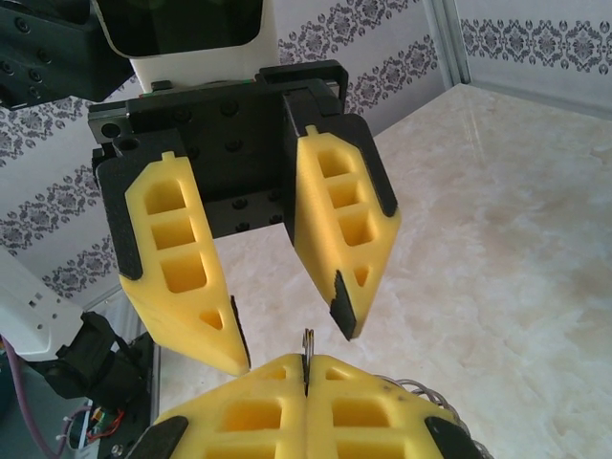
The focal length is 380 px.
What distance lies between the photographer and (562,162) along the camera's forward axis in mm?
476

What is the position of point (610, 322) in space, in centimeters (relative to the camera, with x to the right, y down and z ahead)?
(26.3, 7.7, 32.1)

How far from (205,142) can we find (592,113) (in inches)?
24.02

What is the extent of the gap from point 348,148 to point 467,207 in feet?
1.377

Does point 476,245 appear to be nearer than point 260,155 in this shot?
No

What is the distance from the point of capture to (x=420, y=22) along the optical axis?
71.8 centimetres

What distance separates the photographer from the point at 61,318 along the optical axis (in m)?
0.435

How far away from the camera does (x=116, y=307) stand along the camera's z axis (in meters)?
0.730

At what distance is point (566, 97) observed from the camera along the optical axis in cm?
57.6

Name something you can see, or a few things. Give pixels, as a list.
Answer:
- thin keyring [308, 342]

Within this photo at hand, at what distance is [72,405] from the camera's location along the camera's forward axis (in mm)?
571

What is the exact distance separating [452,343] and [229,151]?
0.321m

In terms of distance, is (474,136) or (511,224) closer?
(511,224)

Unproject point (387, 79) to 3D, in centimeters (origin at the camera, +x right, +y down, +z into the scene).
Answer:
(16.5, -31.0, 75.6)

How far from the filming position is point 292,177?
0.141m

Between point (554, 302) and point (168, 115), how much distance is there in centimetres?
37.9

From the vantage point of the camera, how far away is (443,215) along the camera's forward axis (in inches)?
19.93

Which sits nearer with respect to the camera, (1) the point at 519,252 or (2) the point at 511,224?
(1) the point at 519,252
